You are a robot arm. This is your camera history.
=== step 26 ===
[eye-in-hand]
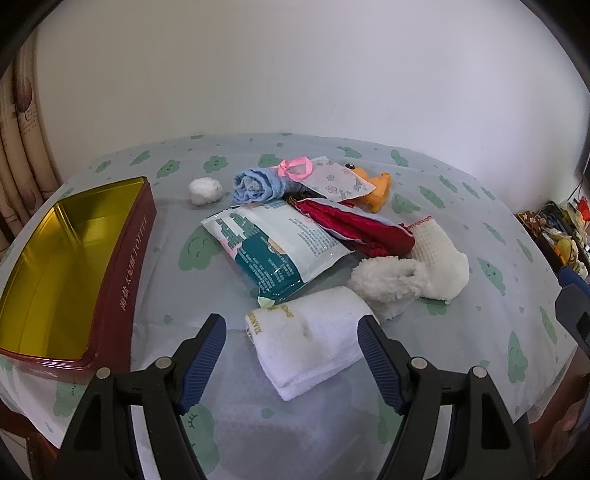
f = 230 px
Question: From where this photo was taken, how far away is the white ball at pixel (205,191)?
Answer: 259 mm.

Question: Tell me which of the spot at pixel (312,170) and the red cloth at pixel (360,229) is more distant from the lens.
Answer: The spot at pixel (312,170).

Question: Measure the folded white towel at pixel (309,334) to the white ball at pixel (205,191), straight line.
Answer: 211 mm.

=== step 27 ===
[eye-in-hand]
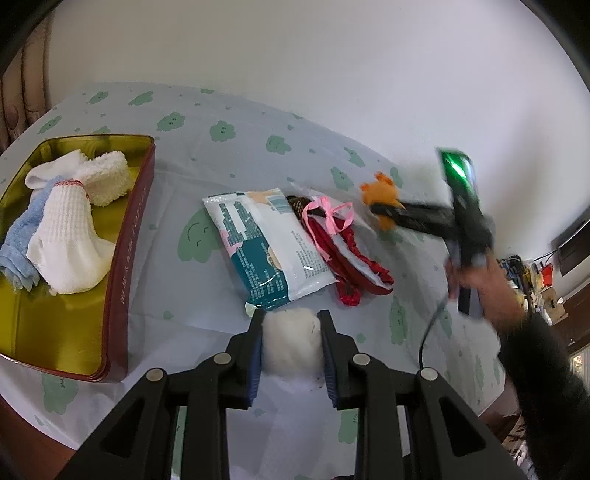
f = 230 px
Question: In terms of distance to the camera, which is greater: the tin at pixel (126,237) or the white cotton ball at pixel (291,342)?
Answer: The tin.

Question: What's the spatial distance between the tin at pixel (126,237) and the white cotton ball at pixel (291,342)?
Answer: 146 mm.

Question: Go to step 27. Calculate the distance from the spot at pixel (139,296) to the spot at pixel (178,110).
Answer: 344 mm.

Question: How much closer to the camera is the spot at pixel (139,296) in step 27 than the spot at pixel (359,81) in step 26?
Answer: 212 mm.

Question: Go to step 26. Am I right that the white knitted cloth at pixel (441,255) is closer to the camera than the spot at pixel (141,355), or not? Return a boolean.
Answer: False

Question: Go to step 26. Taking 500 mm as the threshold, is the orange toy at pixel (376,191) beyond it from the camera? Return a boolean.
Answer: False

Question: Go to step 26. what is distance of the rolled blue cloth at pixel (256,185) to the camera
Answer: 241 mm.

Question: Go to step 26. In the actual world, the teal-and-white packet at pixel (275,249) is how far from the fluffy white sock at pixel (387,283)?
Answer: 95 mm.

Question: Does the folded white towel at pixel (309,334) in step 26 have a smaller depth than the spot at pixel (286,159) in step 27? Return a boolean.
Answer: True

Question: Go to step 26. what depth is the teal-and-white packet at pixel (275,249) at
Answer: 190 mm.

